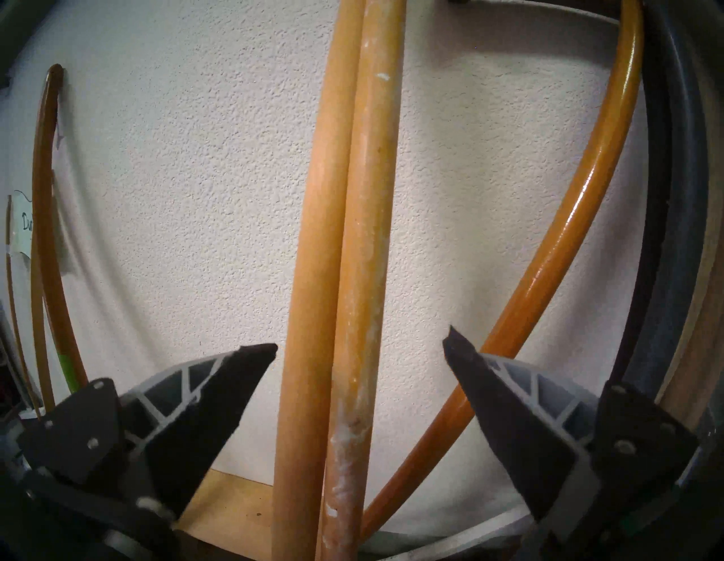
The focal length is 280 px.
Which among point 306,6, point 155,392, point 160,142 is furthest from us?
point 160,142

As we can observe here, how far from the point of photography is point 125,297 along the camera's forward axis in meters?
0.36

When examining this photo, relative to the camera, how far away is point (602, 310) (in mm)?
259

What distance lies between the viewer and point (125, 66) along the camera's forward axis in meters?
0.24

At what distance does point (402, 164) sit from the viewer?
0.25 meters

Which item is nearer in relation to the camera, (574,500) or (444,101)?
(574,500)

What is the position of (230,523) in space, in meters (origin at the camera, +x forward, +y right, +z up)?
(0.391, -0.222, -0.432)

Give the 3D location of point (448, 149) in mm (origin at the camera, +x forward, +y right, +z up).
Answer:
(235, 80, 111)

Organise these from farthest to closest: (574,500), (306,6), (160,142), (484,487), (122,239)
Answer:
(484,487) → (122,239) → (160,142) → (306,6) → (574,500)

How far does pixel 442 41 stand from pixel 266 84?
0.16m

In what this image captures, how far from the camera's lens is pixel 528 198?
0.24m

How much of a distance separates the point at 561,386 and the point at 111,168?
1.514 ft

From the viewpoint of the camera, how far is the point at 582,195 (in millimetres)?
149

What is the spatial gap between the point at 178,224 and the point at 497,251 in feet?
1.15

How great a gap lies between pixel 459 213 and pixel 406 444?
0.32m

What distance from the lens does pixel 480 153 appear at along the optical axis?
9.11 inches

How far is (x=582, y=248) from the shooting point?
242 mm

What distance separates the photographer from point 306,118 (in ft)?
0.80

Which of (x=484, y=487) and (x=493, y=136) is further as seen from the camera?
(x=484, y=487)

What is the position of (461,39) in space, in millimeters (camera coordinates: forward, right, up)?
(200, 87, 199)

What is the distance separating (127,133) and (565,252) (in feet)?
1.46

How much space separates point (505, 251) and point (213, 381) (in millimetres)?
265

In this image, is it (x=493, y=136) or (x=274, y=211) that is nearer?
(x=493, y=136)
